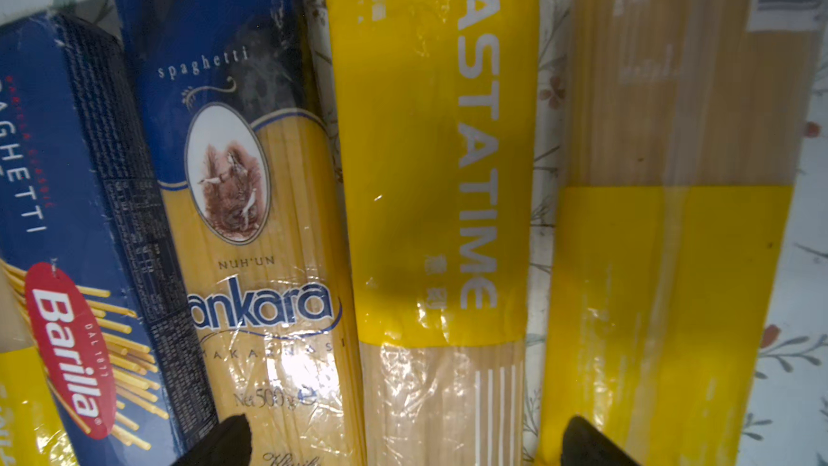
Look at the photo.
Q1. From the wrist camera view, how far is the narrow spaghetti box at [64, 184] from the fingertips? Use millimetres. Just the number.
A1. 171

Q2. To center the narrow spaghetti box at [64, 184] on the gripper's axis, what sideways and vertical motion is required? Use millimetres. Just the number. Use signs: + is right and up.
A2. (-145, 51)

